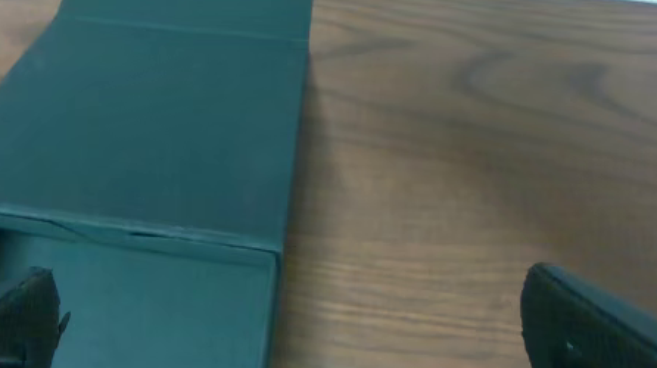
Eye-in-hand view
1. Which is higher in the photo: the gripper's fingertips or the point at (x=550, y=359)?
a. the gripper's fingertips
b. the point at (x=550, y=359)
a
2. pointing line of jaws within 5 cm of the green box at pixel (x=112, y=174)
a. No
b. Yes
a
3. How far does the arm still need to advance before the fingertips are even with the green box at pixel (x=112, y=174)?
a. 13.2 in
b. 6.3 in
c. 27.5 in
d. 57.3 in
b
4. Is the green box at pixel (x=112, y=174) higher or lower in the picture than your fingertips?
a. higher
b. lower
a
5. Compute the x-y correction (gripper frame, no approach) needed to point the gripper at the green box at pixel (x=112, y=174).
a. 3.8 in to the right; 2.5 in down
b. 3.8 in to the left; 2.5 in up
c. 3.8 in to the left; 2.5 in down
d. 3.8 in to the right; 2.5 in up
c
